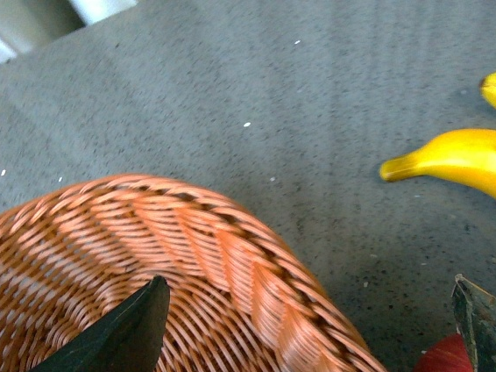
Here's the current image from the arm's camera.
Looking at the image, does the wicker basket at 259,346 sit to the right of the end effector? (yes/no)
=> no
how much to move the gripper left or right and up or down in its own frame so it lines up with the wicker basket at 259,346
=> left: 1.8 cm / down: 9.6 cm
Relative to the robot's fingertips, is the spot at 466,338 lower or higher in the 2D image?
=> lower
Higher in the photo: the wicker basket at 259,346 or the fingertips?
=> the fingertips
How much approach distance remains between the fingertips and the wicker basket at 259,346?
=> 5.9 cm
